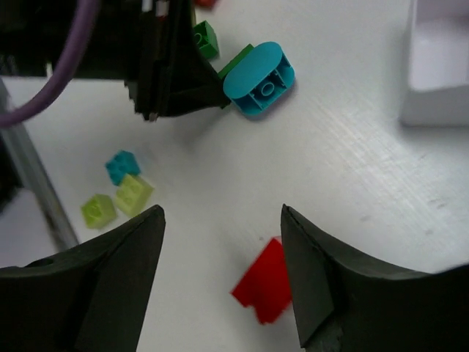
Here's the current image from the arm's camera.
[request] If the lime brick at <134, 192> and the red lego at <262, 289> got mixed up and traded places, where would the red lego at <262, 289> sit relative to the lime brick at <134, 192> afterward, right or left?
[reply] left
[request] With the origin at the red lego at <262, 289> and x increasing to the left in the image, is the lime brick at <134, 192>'s x coordinate negative or positive?
[reply] positive
